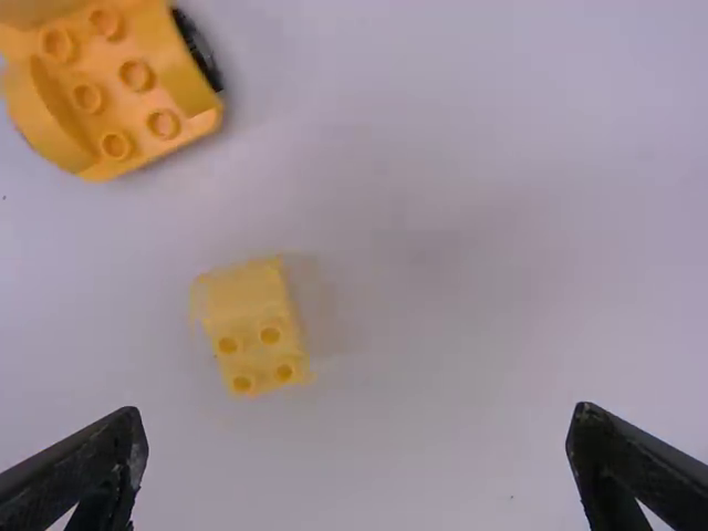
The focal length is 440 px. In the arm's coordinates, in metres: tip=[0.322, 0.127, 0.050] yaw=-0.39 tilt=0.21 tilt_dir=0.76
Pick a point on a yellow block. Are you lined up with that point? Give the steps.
Yellow block: at (256, 333)
Spot straight below the gripper: (339, 301)
Error right in the image ≈ -0.032 m
Error up in the image ≈ -0.004 m
Image right, in the arm's axes = (cos(yaw), sin(yaw)) = (cos(-0.39), sin(-0.39)) = (0.925, -0.380)
Image up, in the arm's axes = (-sin(yaw), cos(yaw)) = (0.380, 0.925)
Move = error right × image right + error up × image up = -0.032 × (0.925, -0.380) + (-0.004) × (0.380, 0.925) = (-0.031, 0.008) m
New position = tip + move = (0.322, 0.127) + (-0.031, 0.008) = (0.291, 0.135) m
Distance to move = √((-0.031)² + 0.008²) = 0.032 m
Lined up (within 0.02 m)? 0.032 ≥ 0.02, so no
